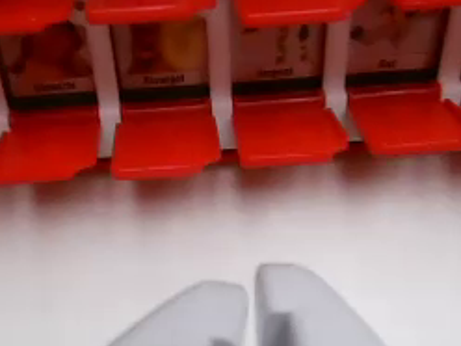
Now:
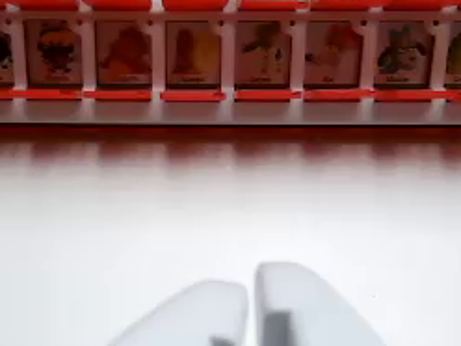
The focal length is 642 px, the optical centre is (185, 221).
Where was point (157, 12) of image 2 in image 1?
out of view
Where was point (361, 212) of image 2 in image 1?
[428, 276]
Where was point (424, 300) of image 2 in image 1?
out of view
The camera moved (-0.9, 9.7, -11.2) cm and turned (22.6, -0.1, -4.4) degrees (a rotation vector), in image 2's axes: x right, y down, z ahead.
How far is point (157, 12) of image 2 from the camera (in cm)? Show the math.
Same point in image 1: out of view, so can't triangulate
Depth ≈ 27.8 cm
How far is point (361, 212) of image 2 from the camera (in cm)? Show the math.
Same point in image 1: (428, 276)
Lens distortion: small
Without the rotation = (428, 276) rotated by (-22.6, 0.1, 4.4) degrees = (445, 578)
Parallax in y = 578 - 212 = 366 px
Pixels from centre = 578 - 221 = 357 px
Depth = (focal length × move down - pixels from centre × move ahead) / parallax = (642 × 9.7 - 357 × (-11.2)) / 366 = (6227.4 - (-3998.4)) / 366 = 10225.8 / 366 = 27.9 cm
